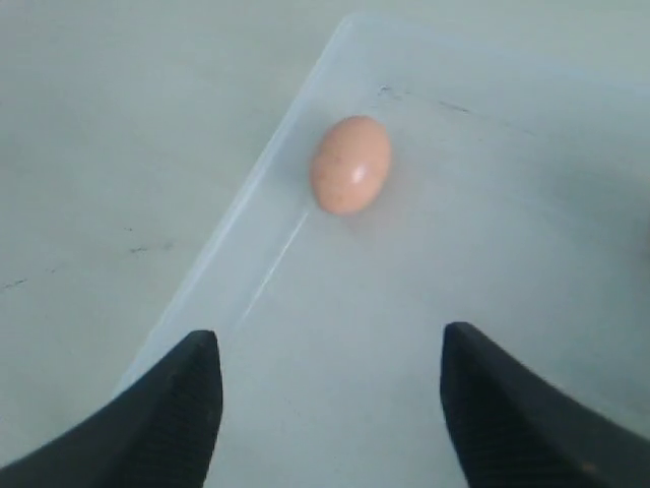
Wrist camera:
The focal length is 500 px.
TCP approach distance the brown egg located at (350, 163) (millimeters): 152
lateral and vertical TCP move to the brown egg located at (350, 163) (millimeters; count left and down as positive): (-14, -14)
